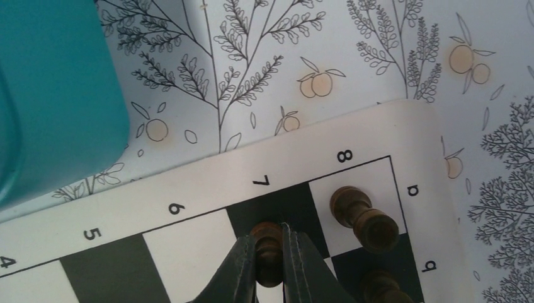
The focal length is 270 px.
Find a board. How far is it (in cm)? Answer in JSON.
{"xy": [130, 245], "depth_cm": 11.5}
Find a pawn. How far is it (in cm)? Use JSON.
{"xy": [373, 225], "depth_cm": 8.7}
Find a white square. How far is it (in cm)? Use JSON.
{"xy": [369, 177], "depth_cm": 11.7}
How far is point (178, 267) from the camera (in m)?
0.118
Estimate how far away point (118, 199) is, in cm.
11.1
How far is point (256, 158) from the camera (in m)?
0.112
